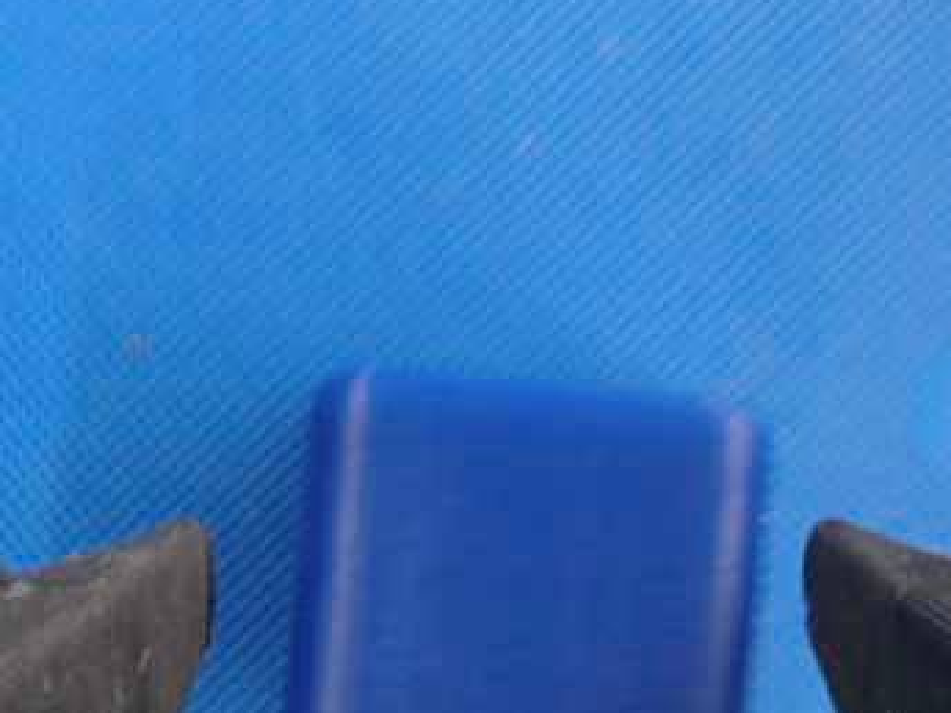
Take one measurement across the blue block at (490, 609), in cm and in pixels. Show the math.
Real size ≈ 3.7 cm
Endpoints: (300, 592), (743, 632)
Size in the image = √((743 - 300)² + (632 - 592)²) = 445 px
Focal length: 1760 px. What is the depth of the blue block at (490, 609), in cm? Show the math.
Depth = focal length · real size / size in the image = 1760 · 3.7 / 445 = 14.6 cm
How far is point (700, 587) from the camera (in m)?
0.15
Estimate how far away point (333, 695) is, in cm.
14.6
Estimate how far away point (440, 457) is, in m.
0.15
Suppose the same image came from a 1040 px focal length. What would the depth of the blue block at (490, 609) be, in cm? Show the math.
Depth = focal length · real size / size in the image = 1040 · 3.7 / 445 = 8.6 cm
